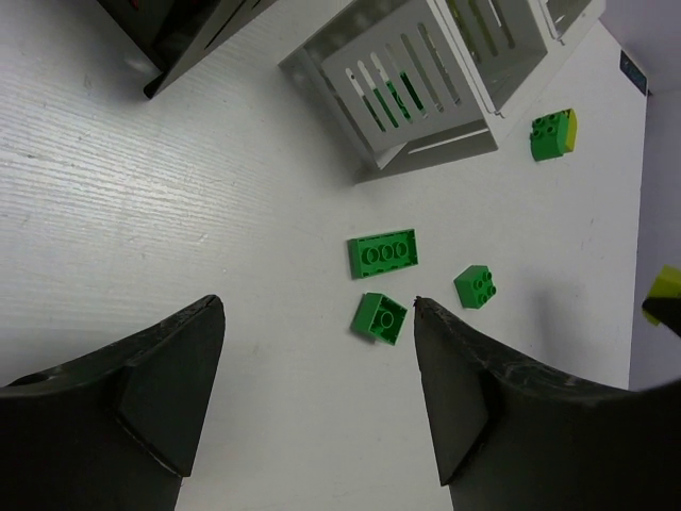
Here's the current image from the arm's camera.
(1) If this photo were printed and then turned round through a full circle, which side would the yellow-green lego seen at (667, 282) be on, right or left?
Solution: right
(2) Reading the scene right to left like a line of text, which comes first, the small green brick seen at (379, 318) or the yellow-green lego seen at (667, 282)?
Solution: the yellow-green lego
